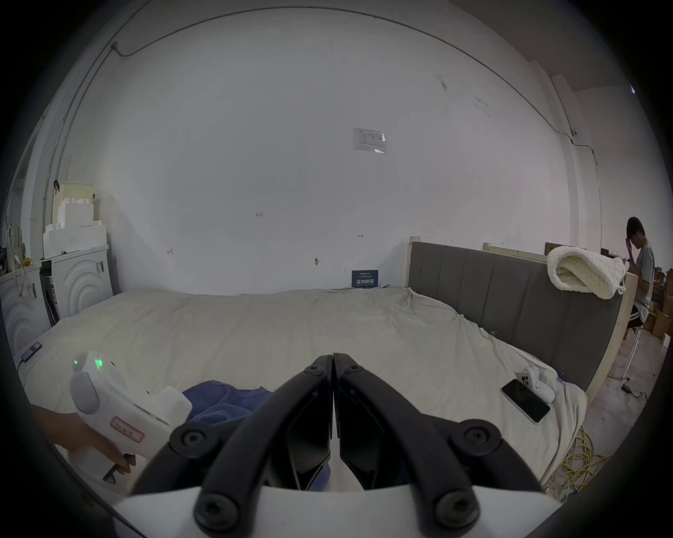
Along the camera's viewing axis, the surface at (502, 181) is 1343 mm out.
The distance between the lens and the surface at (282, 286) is 1185 mm.
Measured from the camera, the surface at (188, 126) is 854 mm away.
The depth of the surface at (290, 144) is 1033 mm.
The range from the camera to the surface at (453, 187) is 1268 mm.
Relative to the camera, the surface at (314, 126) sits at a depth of 1032 mm.
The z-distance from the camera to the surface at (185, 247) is 1024 mm.
